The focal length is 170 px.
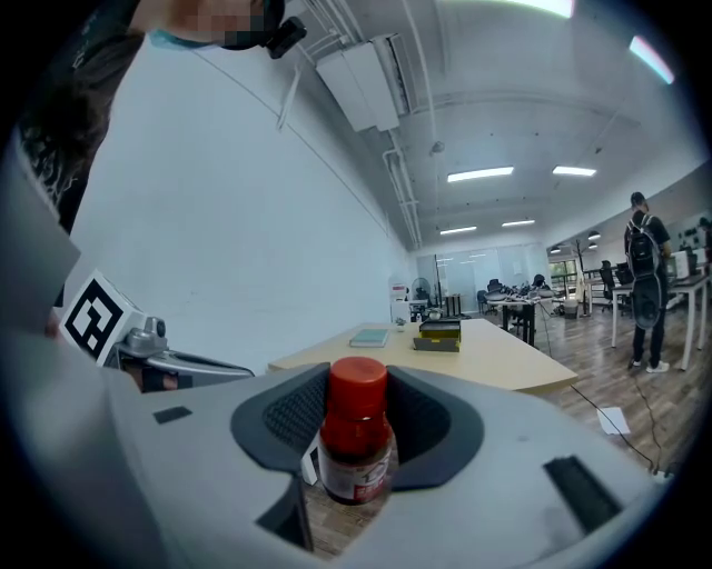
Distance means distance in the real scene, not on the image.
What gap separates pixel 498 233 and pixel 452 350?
627.9 cm

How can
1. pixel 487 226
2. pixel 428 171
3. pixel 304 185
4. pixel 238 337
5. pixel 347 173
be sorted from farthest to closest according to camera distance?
pixel 487 226
pixel 428 171
pixel 347 173
pixel 304 185
pixel 238 337

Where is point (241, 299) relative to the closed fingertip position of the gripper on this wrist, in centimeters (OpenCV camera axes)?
(-45.0, 2.2, 48.3)

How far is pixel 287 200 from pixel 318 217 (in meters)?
0.31

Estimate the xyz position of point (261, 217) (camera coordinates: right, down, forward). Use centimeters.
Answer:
(-45.8, -30.7, 71.8)

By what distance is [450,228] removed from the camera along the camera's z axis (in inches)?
211.99

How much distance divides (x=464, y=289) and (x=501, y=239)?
2175 mm

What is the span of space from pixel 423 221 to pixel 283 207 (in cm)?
597.5

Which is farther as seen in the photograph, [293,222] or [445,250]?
[445,250]

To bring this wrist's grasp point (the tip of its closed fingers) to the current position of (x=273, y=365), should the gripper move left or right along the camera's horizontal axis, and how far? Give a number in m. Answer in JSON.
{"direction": "left", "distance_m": 0.344}

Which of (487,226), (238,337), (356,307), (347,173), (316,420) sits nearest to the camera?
(316,420)

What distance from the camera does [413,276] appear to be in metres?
5.92

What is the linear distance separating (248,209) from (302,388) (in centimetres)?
82.6

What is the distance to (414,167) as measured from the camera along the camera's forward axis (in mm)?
3223

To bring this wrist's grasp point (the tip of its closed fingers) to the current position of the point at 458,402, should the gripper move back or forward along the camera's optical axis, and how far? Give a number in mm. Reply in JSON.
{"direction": "back", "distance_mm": 50}

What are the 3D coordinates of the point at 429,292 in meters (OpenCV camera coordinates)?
(2.576, 0.429, 5.630)

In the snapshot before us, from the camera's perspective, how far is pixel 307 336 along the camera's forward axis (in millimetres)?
910

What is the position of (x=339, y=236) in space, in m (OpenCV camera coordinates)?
(-0.151, -0.396, 1.453)

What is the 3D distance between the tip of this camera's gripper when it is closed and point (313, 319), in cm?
92.6

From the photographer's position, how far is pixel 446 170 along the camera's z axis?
327.6 centimetres

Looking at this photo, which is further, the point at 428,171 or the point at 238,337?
the point at 428,171

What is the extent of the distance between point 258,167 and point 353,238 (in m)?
1.14

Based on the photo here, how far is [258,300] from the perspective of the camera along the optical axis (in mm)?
663

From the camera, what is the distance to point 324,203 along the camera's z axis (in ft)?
4.17

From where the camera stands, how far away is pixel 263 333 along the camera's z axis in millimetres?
653

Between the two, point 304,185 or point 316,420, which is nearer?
point 316,420

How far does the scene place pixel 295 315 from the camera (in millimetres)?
849
